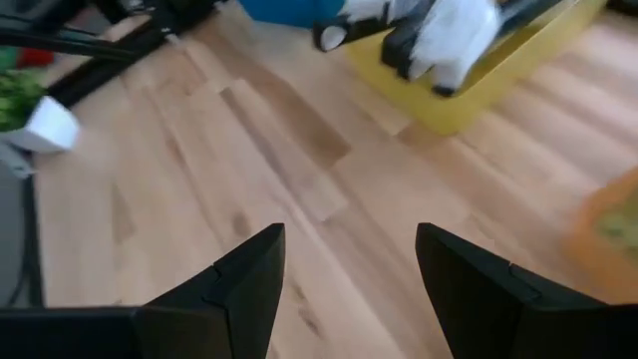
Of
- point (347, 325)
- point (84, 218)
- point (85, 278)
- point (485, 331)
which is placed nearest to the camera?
point (485, 331)

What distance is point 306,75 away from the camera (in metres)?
0.451

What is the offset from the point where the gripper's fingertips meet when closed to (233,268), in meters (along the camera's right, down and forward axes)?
(-0.031, 0.001, -0.037)

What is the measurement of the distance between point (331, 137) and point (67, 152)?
0.455 meters

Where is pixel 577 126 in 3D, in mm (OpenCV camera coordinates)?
(243, -52, 308)

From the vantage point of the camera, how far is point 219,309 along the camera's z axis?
2.20 inches

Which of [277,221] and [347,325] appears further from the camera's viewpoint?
[277,221]

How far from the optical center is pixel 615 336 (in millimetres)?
42

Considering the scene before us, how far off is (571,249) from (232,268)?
294mm

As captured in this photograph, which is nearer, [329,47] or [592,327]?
[592,327]

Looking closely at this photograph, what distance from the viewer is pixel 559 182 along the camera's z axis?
289mm

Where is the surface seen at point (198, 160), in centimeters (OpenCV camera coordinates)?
(-16.9, -2.6, 43.2)

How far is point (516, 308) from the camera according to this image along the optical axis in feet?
0.194

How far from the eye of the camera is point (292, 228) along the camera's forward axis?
34.3 cm

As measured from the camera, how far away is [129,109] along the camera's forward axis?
53.4 cm

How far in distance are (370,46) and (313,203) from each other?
18.1cm

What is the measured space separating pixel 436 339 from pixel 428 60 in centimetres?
22.6

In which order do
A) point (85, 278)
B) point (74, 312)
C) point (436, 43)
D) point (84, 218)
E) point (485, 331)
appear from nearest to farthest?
point (74, 312) → point (485, 331) → point (436, 43) → point (85, 278) → point (84, 218)

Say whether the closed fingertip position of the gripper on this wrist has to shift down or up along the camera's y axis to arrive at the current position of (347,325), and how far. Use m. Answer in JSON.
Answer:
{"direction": "down", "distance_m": 0.109}

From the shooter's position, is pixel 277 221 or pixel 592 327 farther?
pixel 277 221

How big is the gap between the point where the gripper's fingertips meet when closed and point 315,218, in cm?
23.4

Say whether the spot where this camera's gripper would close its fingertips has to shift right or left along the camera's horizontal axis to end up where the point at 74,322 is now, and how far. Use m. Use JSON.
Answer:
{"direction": "left", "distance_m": 0.038}

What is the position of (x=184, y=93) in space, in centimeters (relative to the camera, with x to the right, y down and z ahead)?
(-22.3, -13.7, 51.2)

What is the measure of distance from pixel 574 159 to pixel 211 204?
0.382m

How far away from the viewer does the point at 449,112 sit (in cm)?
30.1

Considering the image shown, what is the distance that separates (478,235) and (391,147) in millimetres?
128

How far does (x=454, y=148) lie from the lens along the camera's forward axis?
334 mm
